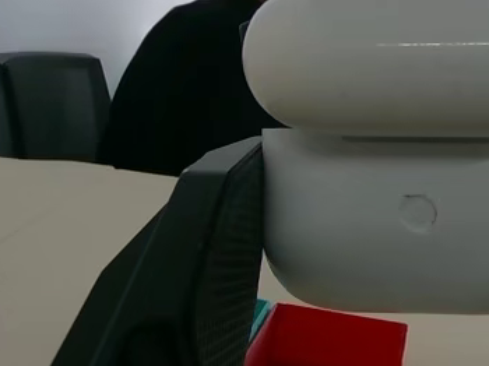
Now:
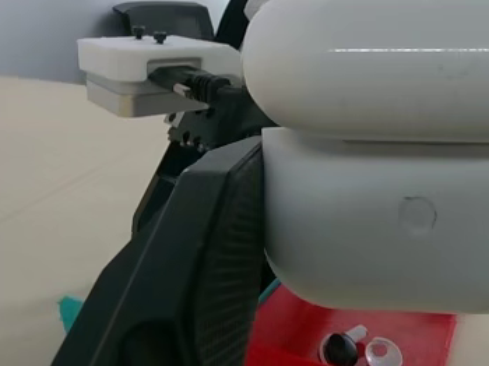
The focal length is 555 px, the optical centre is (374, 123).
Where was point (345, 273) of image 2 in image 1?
moved
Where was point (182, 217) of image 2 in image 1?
on the gripper
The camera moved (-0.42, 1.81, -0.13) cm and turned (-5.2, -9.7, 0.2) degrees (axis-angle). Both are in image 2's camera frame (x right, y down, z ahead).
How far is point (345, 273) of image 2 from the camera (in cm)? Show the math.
Match in image 1: it moved, so can't triangulate
Estimated depth: about 8.7 cm
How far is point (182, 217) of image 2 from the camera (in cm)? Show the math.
Match in image 1: it moves with the camera, so can't triangulate
Estimated depth: about 6.9 cm
